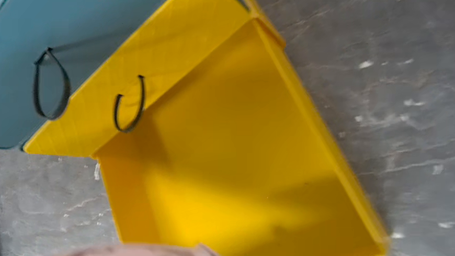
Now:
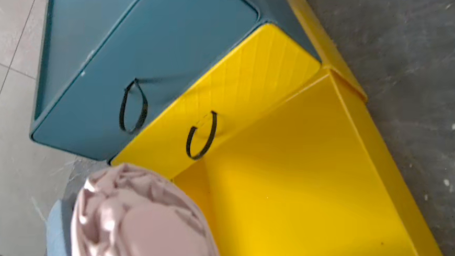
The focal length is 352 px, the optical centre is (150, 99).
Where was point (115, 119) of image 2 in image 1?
[28, 101]
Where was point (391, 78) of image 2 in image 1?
[305, 23]
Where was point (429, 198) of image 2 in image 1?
[345, 135]
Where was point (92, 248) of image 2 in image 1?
moved
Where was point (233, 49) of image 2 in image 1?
[163, 3]
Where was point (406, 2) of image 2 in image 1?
out of view
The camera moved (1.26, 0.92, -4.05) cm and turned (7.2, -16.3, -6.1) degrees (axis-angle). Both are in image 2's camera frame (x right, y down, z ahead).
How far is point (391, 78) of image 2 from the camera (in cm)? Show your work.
Same point in image 1: (305, 23)
Lens distortion: small, but non-square pixels can throw off triangulation
Depth ≈ 29.4 cm
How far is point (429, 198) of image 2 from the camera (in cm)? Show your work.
Same point in image 1: (345, 135)
Lens distortion: small, but non-square pixels can throw off triangulation
Depth ≈ 24.8 cm
